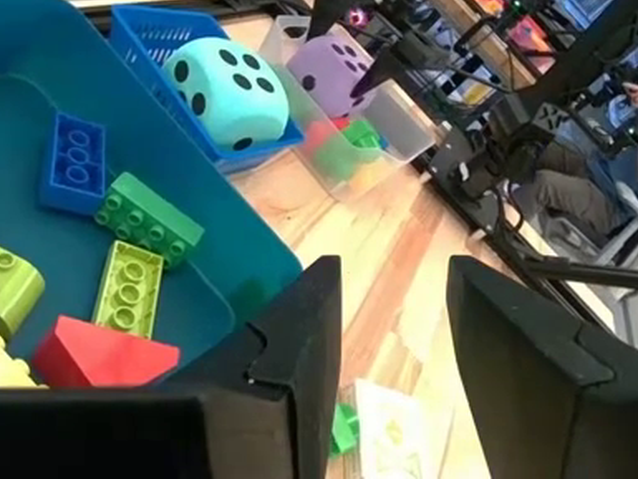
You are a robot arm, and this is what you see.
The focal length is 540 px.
Is the green brick at column 138, row 214 narrow enough for the robot's fingers, which open to 1.6 centimeters? Reply YES or NO.
NO.
Using the blue basket at column 153, row 32 as the anchor, which vertical direction in the image is the green brick at column 138, row 214? Answer up or down.
down
